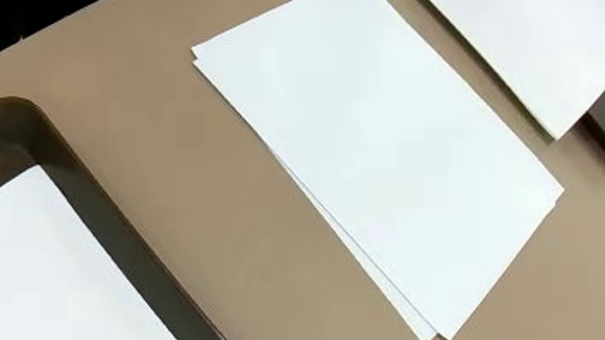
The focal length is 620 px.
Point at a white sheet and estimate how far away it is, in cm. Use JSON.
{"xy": [417, 169], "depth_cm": 50.6}
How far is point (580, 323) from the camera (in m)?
0.494
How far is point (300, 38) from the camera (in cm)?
52.6
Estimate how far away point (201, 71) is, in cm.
48.3
